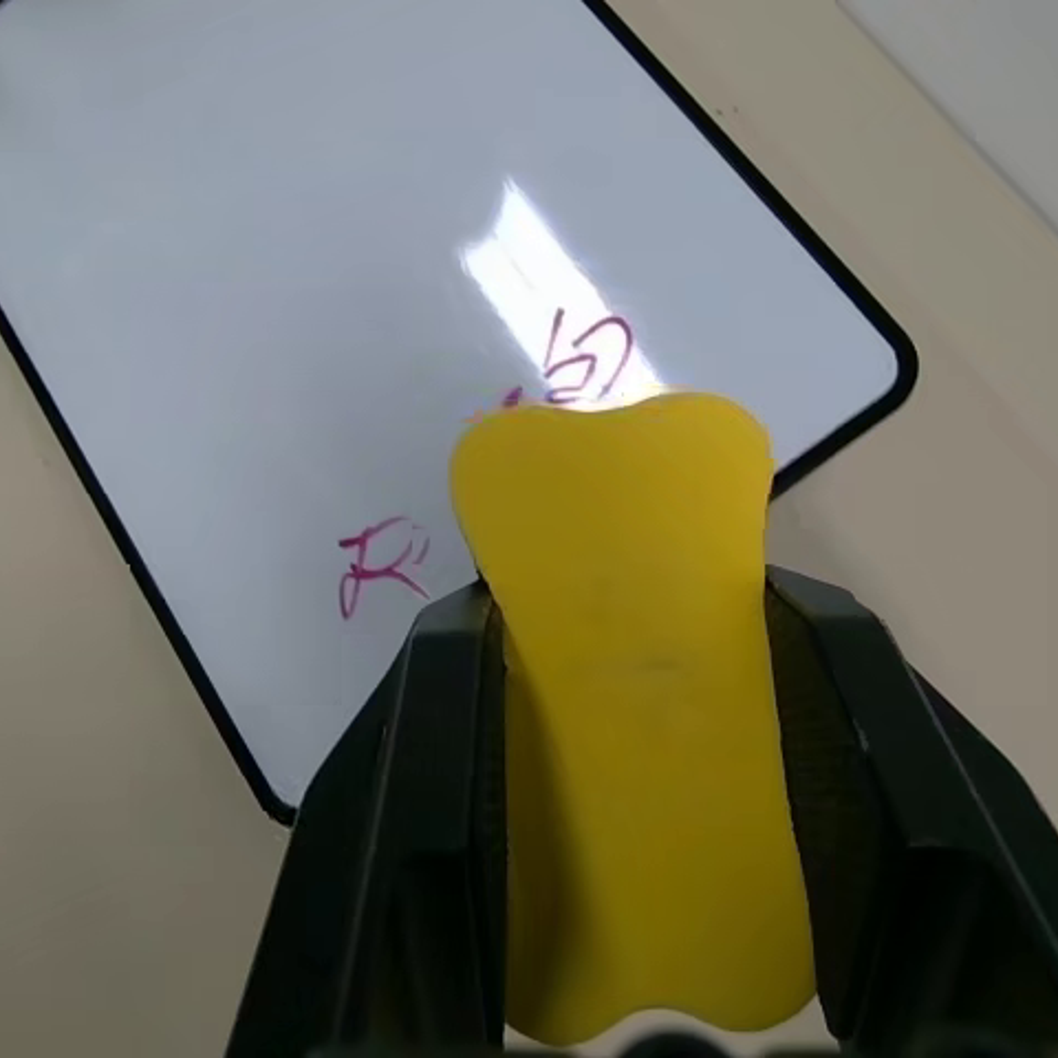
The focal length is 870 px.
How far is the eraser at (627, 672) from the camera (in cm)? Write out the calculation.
Physical size ≈ 6.0 cm
Edges: (606, 409), (655, 1006)
Size in pixels = √((655 − 606)² + (1006 − 409)²) = 599 px
Depth = focal length × physical size ÷ size in pixels = 870 × 6.0 ÷ 599 = 8.7 cm
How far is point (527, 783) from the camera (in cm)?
8.8
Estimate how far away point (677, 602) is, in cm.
9.0
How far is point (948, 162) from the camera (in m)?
0.237
